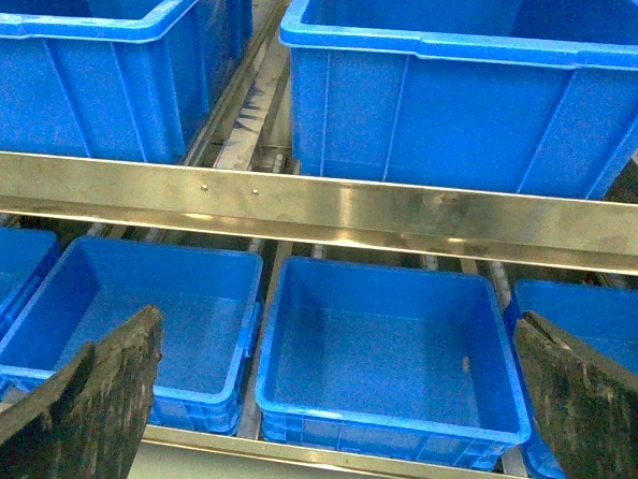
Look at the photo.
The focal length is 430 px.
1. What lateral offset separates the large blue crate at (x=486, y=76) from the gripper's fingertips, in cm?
right: 16
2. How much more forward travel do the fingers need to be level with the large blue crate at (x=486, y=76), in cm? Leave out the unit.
30
